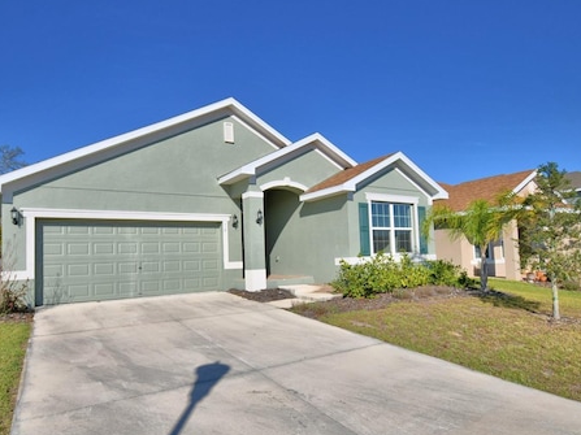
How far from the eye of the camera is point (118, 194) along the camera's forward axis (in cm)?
1078

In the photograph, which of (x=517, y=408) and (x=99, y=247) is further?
(x=99, y=247)

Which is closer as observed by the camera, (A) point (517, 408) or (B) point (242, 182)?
(A) point (517, 408)

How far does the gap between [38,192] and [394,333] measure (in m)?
9.74

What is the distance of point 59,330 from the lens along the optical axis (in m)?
6.70

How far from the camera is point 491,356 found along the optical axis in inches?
225

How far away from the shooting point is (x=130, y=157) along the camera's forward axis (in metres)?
11.1

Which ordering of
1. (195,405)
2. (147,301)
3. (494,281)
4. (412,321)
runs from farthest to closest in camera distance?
(494,281) → (147,301) → (412,321) → (195,405)

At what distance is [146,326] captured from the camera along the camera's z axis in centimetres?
711

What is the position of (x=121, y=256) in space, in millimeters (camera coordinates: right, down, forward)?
(-5156, 1191, 10638)

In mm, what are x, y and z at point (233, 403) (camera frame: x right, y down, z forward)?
(-622, 1999, 3756)

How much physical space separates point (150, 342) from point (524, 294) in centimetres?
1158

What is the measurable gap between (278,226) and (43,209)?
27.1 feet

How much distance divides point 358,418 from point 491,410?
144 centimetres

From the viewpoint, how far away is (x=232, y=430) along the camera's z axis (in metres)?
3.19

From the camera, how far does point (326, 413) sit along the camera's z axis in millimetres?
3627

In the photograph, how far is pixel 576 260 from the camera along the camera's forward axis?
7893mm

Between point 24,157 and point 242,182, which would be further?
point 24,157

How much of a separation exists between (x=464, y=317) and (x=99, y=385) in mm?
7281

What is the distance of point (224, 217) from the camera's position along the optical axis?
1239 cm

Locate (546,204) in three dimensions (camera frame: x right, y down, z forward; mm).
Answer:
(5317, -243, 8112)

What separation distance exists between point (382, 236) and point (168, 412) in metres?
10.4

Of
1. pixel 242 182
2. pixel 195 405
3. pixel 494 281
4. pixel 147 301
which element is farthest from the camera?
pixel 494 281
